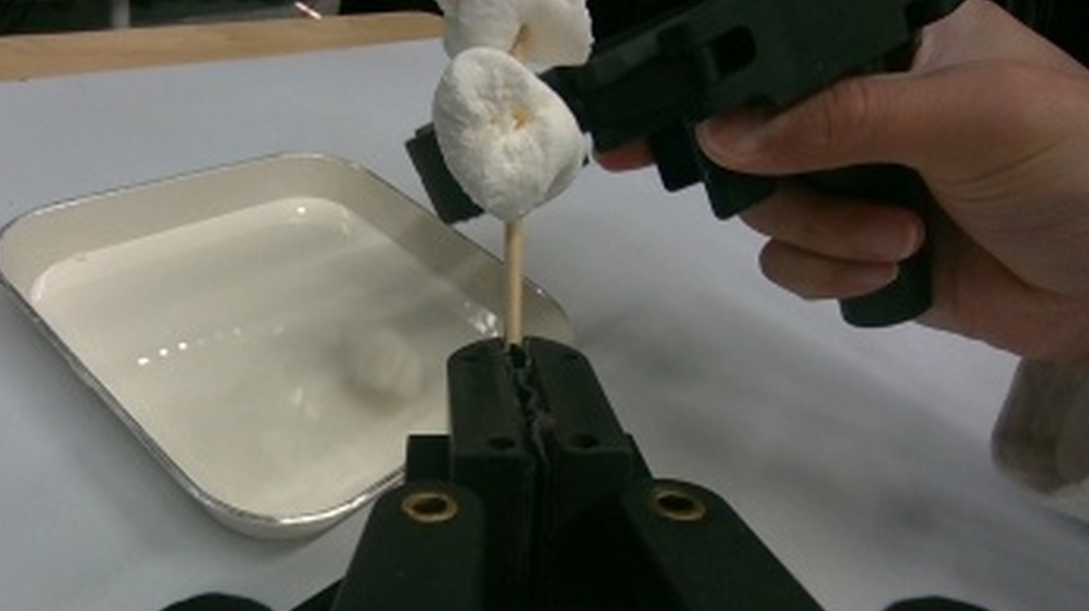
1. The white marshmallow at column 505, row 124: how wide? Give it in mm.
roughly 28mm
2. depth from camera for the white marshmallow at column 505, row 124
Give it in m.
roughly 0.109m
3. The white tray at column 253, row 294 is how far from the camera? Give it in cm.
roughly 24.5cm
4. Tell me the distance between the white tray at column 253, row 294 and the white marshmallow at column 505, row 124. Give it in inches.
roughly 6.2in
